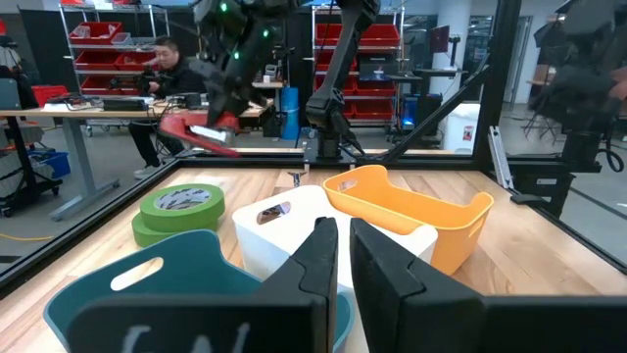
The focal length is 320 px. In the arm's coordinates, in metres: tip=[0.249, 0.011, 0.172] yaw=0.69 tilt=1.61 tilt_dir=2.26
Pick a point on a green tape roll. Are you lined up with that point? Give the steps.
Green tape roll: pixel (147, 235)
Going straight down, the gripper lands: below the image
Gap right in the image ≈ -0.238 m
Gap up in the image ≈ 0.283 m
Image right, in the arm's axes = (cos(yaw), sin(yaw)) = (cos(0.69), sin(0.69)) = (0.771, 0.637)
Image up, in the arm's axes = (-sin(yaw), cos(yaw)) = (-0.637, 0.771)
Move = gap right * image right + gap up * image up = -0.238 * (0.771, 0.637) + 0.283 * (-0.637, 0.771) = (-0.364, 0.067) m
Goal = tip + move = (0.249, 0.011) + (-0.364, 0.067) = (-0.115, 0.078) m
Distance to move = sqrt((-0.364)^2 + 0.067^2) = 0.370 m
Lined up (within 0.02 m)? 0.370 >= 0.02, so no
